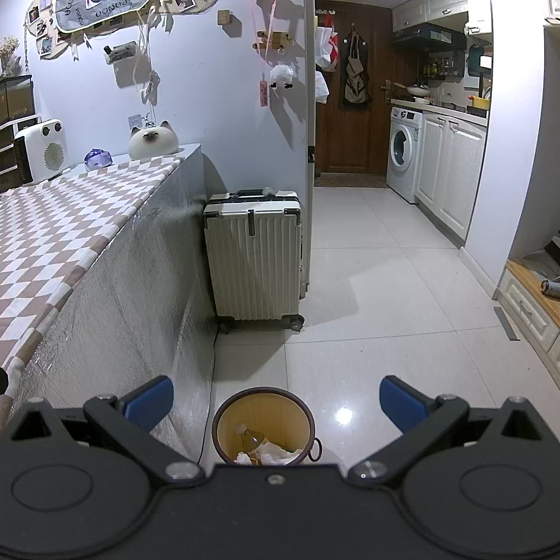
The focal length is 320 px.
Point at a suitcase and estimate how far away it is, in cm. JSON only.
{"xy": [251, 228], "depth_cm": 108.6}
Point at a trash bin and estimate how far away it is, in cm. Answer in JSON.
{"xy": [275, 413], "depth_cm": 83.8}
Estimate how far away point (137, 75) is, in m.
0.91
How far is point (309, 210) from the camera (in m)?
1.32
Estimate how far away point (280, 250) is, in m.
1.14
